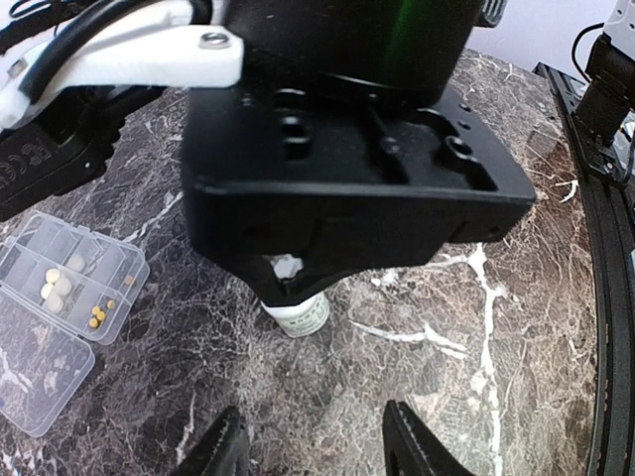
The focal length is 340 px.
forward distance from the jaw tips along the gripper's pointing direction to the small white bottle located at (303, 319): 7.8 cm
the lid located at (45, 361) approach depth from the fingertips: 5.3 cm
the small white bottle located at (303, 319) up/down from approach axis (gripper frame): Down 2.1 cm
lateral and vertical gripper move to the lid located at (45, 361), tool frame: Left 17.1 cm, down 5.0 cm
